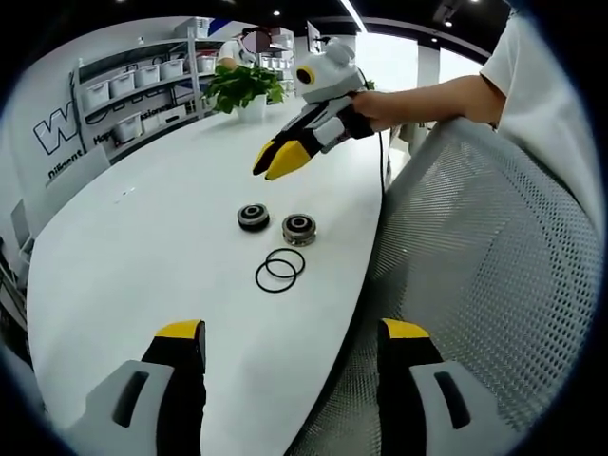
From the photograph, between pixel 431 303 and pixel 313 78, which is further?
pixel 313 78

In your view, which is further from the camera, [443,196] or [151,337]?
[443,196]

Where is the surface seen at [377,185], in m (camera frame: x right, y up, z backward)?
(0.144, 0.087, -0.349)

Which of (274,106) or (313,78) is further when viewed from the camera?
(274,106)

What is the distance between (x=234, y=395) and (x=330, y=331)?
105 millimetres

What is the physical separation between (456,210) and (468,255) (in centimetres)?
6.4

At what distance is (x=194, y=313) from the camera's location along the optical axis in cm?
17.5

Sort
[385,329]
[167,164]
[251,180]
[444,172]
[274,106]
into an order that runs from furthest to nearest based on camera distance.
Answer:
[274,106], [167,164], [251,180], [444,172], [385,329]

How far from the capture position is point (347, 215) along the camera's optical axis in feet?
0.936

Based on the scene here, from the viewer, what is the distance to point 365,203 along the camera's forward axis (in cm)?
30.7

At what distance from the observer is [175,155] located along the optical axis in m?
0.546

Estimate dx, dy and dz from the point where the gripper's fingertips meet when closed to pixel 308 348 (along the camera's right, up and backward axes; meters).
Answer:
(0.003, -0.042, -0.039)

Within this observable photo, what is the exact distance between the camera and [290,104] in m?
1.229

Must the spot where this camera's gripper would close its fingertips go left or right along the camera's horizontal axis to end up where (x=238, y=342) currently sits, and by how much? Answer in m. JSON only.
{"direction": "left", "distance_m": 0.059}

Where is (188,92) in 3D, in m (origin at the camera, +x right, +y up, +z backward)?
(-1.577, 1.976, -1.998)

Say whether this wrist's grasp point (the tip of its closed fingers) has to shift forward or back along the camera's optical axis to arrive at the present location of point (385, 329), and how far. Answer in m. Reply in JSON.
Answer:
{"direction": "back", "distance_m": 0.026}

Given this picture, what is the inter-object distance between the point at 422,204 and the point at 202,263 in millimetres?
293

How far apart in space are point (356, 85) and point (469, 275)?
0.234m

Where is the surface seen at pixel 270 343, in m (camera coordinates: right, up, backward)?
(-0.027, -0.098, -0.158)

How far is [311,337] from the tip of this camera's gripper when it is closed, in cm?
5.8

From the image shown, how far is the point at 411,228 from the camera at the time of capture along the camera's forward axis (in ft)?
0.760

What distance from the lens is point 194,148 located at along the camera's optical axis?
0.568 m

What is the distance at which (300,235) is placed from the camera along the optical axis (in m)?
0.231

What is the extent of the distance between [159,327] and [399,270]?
27.5 centimetres

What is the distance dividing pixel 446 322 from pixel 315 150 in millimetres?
207

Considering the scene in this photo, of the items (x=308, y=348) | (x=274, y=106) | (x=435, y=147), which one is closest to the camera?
(x=308, y=348)

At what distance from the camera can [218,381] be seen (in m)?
0.127
